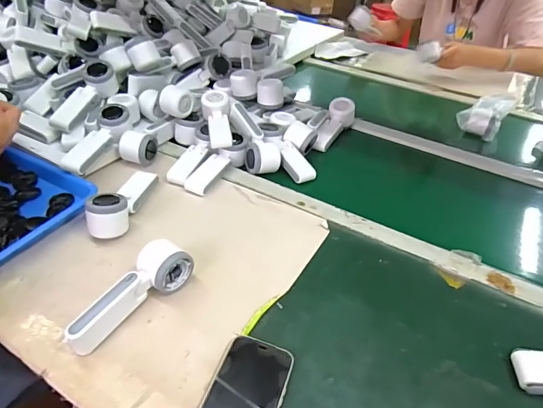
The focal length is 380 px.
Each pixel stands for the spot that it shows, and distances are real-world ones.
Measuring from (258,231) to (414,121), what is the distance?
1123mm

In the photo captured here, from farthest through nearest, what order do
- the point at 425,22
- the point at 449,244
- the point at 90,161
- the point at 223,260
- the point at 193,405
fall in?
the point at 449,244
the point at 425,22
the point at 90,161
the point at 223,260
the point at 193,405

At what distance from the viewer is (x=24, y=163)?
27.37 inches

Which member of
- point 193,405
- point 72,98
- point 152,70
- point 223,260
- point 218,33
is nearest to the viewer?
point 193,405

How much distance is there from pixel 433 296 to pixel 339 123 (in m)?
0.467

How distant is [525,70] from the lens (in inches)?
48.06

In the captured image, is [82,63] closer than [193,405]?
No

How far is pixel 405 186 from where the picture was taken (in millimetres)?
1631

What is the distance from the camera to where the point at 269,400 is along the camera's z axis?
0.405 metres

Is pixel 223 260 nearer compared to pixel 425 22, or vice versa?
pixel 223 260

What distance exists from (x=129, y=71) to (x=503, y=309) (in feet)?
2.714

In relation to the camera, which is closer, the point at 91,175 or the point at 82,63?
the point at 91,175

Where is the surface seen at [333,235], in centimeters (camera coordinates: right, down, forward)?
(9.9, 5.1, 61.6)

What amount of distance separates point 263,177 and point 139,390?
1.424ft

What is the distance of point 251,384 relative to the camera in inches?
16.44

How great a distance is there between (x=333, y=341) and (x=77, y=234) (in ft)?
1.318

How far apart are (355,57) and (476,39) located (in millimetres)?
415

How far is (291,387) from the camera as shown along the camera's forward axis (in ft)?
1.399

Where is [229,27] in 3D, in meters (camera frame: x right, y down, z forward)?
(-0.119, -0.505, 1.100)

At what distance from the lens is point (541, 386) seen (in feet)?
1.387

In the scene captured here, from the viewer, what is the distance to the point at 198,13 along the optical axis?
112.4 centimetres

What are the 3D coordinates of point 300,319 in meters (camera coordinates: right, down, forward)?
(0.038, 0.150, 0.499)

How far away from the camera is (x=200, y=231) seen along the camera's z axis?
0.613 meters
